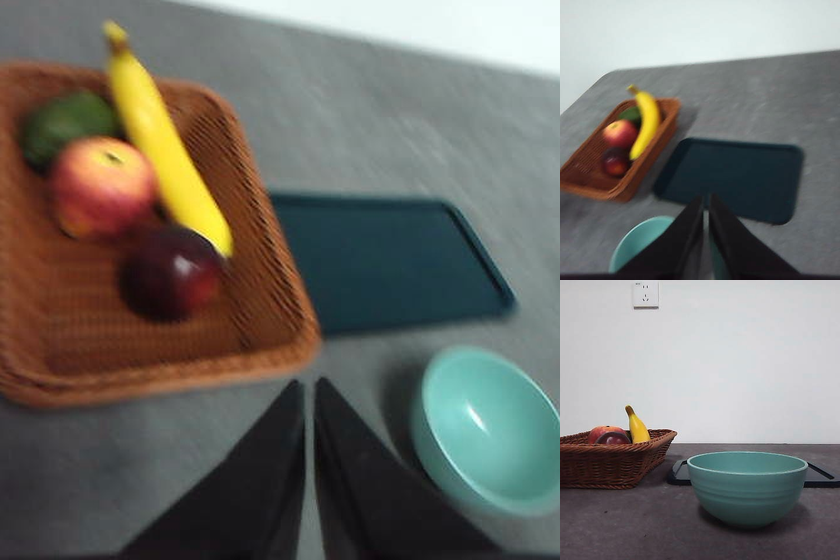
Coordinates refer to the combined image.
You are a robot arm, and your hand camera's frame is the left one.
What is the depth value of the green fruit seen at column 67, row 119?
approximately 16.5 inches
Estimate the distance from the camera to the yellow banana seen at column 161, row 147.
approximately 17.3 inches
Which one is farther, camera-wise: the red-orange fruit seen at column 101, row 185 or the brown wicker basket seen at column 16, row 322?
the red-orange fruit
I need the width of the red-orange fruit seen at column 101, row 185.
approximately 2.6 inches
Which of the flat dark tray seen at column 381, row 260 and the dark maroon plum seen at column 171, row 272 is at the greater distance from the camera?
the flat dark tray
